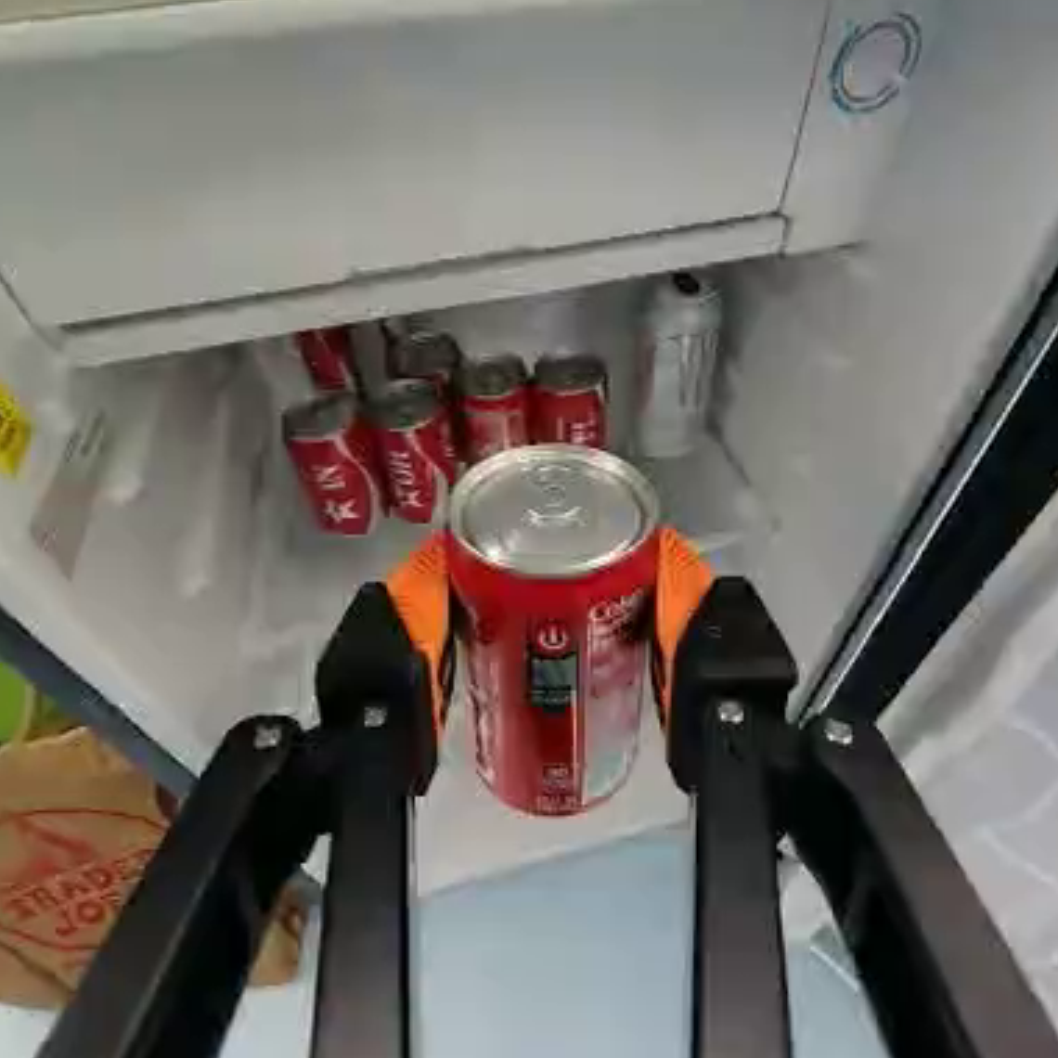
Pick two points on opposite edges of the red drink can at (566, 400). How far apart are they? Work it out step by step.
True size ≈ 5.2 cm
Edges: (533, 400), (605, 400)
Size in pixels = 605 − 533 = 72 px
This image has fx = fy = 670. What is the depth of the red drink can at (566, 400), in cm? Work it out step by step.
Depth = focal length × true size ÷ size in pixels = 670 × 5.2 ÷ 72 = 48.4 cm
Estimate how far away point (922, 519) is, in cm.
35.1
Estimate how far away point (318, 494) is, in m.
0.46
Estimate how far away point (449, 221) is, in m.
0.27
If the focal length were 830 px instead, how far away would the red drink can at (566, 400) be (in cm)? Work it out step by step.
Depth = focal length × true size ÷ size in pixels = 830 × 5.2 ÷ 72 = 59.9 cm
